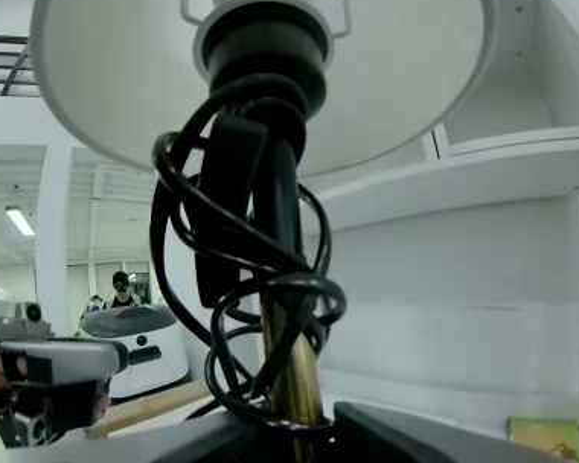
> What depth does the camera see the brass stem seen at x=293, y=407 at?
2.9 in.
> From this vantage point, how far off is the spot at pixel x=92, y=210?
119.7 in.
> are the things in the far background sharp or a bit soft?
they look a bit soft and lacking in detail.
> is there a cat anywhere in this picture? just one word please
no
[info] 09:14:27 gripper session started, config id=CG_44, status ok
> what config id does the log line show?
the config id in the log is CG_44.
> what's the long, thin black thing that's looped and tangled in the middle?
a power cord
